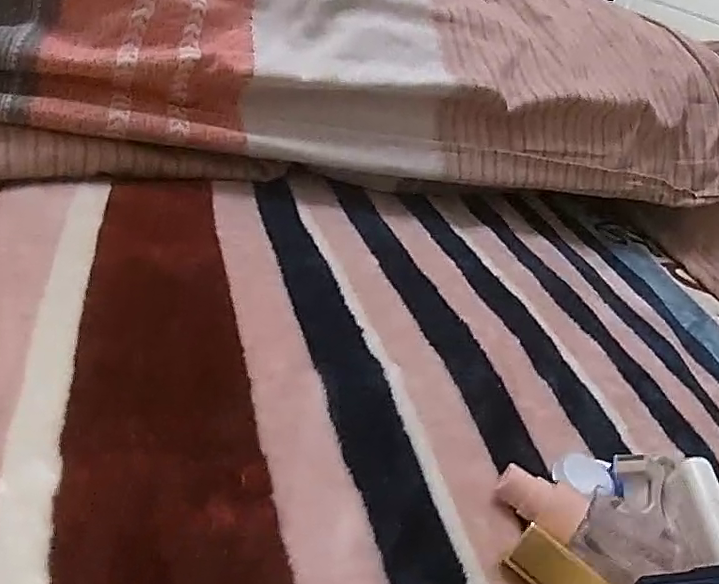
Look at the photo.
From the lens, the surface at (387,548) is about 19.5 centimetres away.
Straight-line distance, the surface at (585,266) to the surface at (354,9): 30.2 centimetres.
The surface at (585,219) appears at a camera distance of 68.7 centimetres.
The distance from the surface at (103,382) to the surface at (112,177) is 23.6 centimetres.
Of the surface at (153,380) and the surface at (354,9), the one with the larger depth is the surface at (354,9).
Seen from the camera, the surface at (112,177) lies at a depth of 41.6 centimetres.
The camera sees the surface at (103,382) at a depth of 22.7 centimetres.
